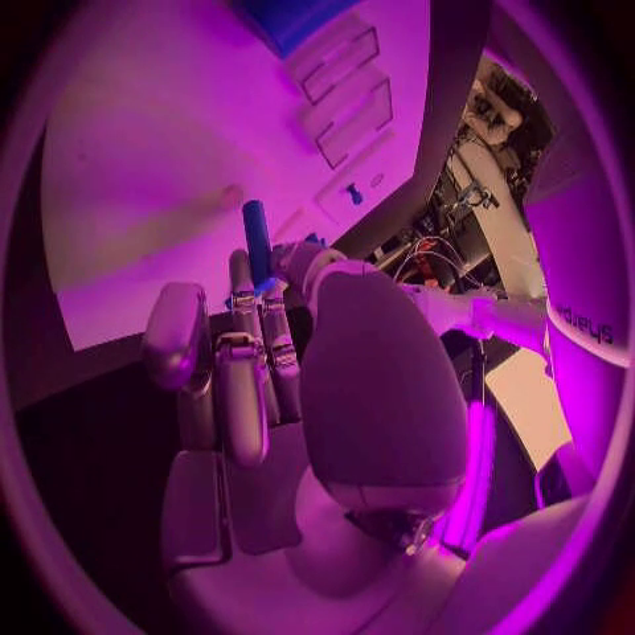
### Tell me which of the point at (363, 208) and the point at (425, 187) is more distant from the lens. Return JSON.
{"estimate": "point at (425, 187)"}

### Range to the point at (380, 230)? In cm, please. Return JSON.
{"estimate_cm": 48.1}

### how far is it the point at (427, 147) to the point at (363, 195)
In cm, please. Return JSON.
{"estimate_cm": 14.2}

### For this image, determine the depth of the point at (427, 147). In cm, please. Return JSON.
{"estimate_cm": 20.7}

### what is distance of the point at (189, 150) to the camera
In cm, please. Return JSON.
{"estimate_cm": 7.1}

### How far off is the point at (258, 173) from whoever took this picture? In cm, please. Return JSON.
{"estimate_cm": 12.1}

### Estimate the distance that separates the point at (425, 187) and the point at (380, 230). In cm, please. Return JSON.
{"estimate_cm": 16.5}

